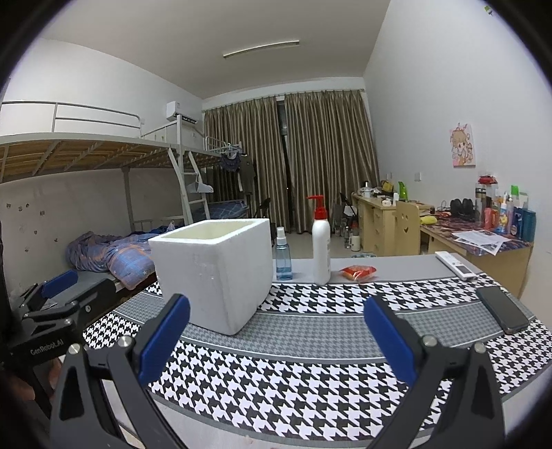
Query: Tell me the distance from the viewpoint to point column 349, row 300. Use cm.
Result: 38.8 cm
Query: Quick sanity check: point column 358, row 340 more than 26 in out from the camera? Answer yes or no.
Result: no
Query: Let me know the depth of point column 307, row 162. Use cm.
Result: 367.7 cm
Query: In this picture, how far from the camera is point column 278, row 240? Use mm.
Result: 497 mm
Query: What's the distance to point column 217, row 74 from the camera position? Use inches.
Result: 113.6 in
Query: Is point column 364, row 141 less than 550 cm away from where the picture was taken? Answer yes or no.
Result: yes
